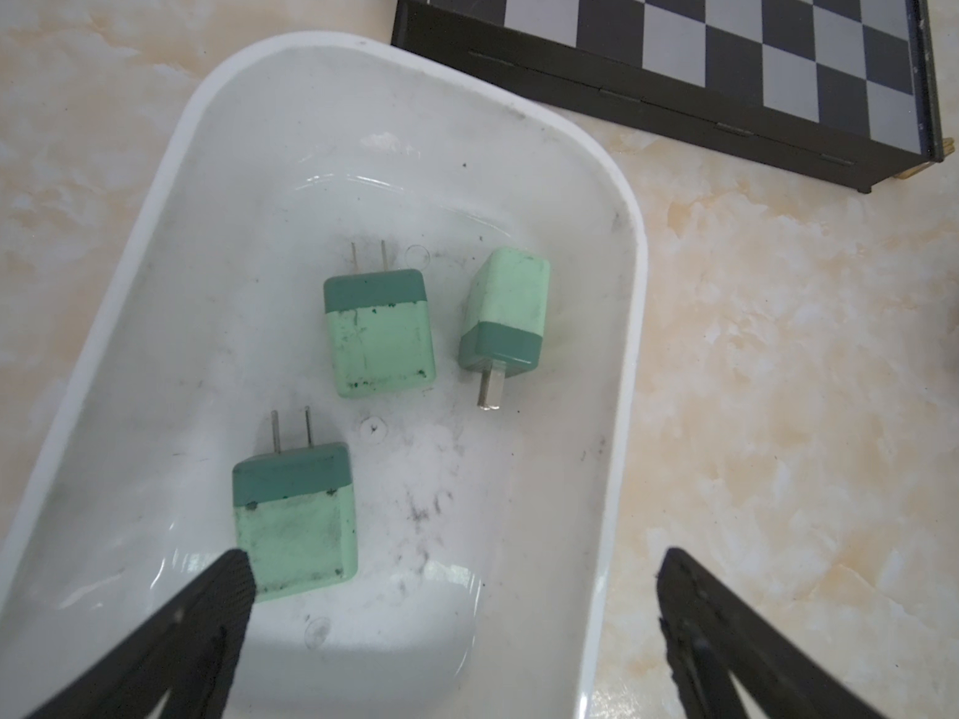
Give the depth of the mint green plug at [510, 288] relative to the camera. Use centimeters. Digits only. 16.4
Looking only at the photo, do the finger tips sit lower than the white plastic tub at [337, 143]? yes
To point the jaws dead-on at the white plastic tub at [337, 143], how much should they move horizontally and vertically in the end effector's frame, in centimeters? left 5.4 / up 7.8
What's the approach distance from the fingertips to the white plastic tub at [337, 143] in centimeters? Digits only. 13.8
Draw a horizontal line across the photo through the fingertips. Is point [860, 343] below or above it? above
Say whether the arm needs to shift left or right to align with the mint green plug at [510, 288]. right
